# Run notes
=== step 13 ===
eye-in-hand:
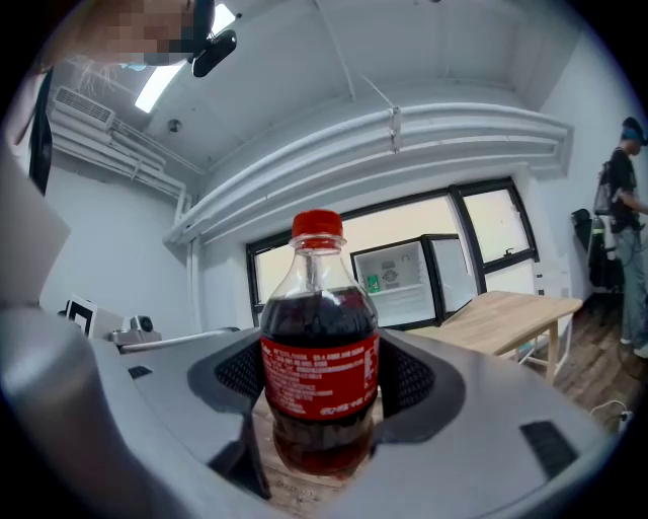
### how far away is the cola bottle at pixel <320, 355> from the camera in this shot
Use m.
0.05 meters

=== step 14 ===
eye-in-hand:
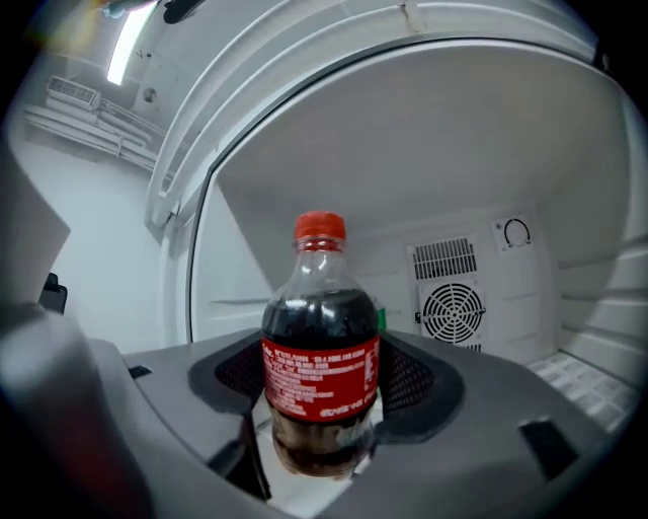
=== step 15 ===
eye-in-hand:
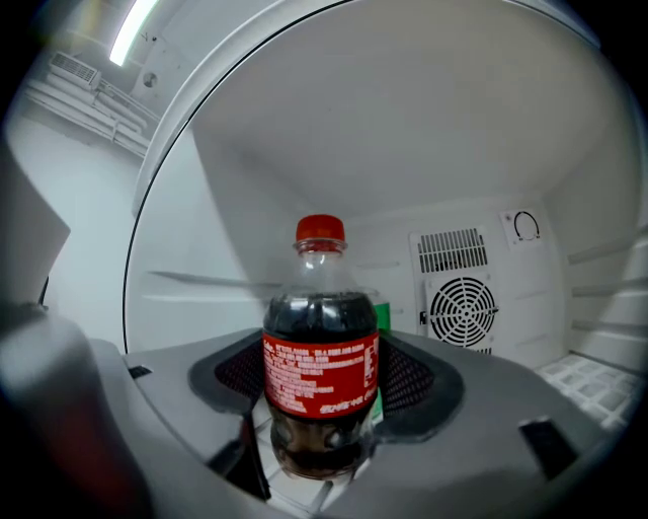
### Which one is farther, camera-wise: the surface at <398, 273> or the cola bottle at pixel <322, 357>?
the surface at <398, 273>

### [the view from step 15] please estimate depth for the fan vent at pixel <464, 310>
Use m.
0.13 meters

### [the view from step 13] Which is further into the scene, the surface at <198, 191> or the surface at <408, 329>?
the surface at <198, 191>

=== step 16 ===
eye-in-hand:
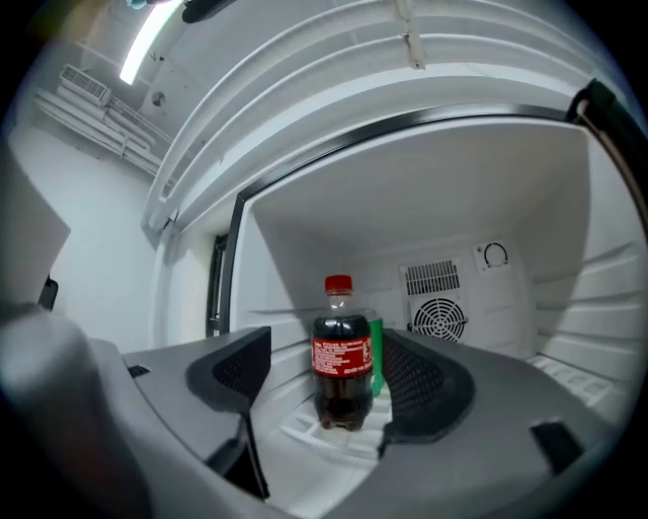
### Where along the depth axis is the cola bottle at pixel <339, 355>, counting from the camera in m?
0.12 meters

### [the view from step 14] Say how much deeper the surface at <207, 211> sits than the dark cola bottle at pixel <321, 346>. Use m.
0.05 meters

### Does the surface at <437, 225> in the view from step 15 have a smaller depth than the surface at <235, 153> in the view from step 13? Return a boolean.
true

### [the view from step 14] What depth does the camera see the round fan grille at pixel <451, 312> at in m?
0.16 meters

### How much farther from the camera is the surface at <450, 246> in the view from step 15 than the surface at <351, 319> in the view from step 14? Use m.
0.09 meters

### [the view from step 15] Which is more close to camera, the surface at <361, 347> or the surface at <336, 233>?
the surface at <361, 347>

